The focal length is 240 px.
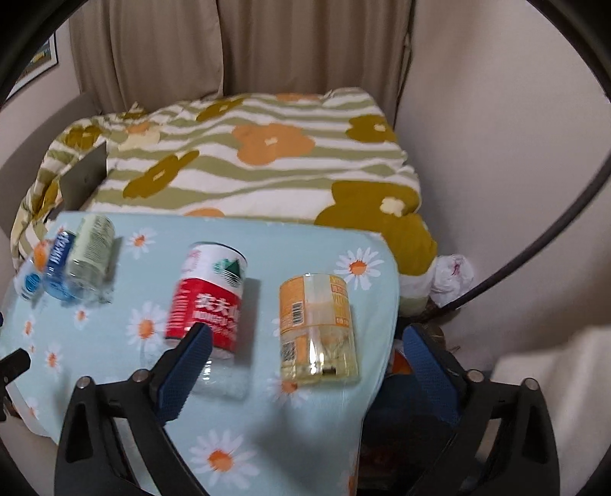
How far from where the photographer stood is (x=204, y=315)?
160 millimetres

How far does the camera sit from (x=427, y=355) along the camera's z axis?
0.265 feet

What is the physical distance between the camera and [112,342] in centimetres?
18.9

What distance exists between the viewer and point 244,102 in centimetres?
85.8

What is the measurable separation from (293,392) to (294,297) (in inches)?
3.46

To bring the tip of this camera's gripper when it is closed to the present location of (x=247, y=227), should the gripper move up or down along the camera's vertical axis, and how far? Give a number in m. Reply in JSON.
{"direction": "up", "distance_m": 0.078}

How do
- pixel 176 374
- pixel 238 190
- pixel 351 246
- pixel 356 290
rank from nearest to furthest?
pixel 176 374
pixel 356 290
pixel 351 246
pixel 238 190

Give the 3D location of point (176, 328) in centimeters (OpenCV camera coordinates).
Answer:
(-9.6, 5.1, 15.1)

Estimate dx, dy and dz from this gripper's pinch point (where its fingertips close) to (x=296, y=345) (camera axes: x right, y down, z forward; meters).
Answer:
(-0.008, 0.022, 0.026)

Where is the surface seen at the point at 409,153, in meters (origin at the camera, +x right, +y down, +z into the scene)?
(0.484, -0.498, 0.942)

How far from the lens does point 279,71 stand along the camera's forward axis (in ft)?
3.25

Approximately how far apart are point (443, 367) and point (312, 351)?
9.6 cm

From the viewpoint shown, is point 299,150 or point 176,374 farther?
point 299,150

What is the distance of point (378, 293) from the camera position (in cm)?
21.9

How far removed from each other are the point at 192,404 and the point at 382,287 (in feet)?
0.71

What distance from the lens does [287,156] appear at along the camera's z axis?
677 mm

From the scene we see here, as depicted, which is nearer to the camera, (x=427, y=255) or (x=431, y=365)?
(x=431, y=365)

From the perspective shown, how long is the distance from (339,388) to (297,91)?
1.43 meters

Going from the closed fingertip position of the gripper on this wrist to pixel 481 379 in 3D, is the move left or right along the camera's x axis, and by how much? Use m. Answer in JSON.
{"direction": "right", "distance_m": 0.061}

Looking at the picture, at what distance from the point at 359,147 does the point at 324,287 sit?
2.176 ft

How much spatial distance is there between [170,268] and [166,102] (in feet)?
5.02

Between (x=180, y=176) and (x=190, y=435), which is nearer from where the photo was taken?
(x=190, y=435)

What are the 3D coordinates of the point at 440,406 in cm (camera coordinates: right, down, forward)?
(5.1, 5.5, 6.5)

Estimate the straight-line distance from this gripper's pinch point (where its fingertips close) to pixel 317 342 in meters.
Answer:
0.03

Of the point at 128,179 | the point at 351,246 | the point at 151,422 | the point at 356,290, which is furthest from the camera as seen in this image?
the point at 128,179

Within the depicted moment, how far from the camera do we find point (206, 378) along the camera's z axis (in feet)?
0.60

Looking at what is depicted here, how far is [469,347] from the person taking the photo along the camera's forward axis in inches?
19.43
